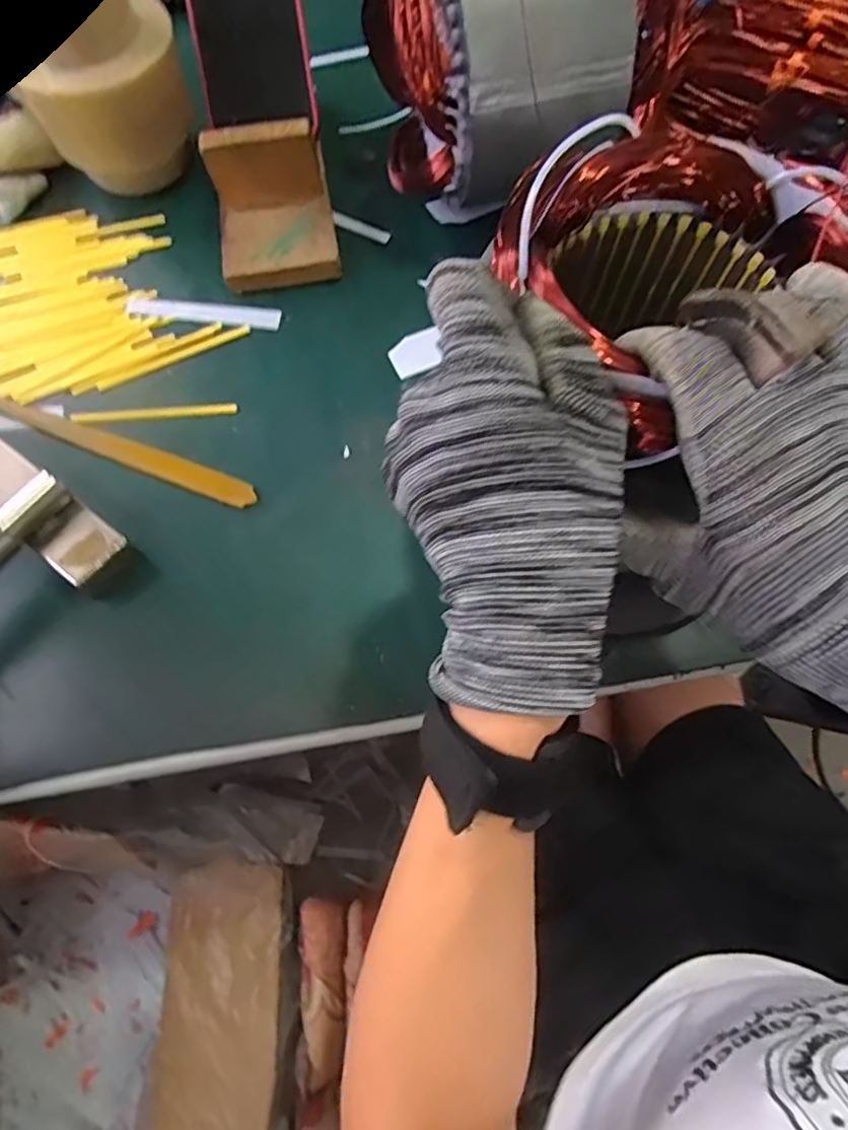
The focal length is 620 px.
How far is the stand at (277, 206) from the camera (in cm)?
43.4
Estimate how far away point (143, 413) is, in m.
0.41
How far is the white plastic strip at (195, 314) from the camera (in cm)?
44.1
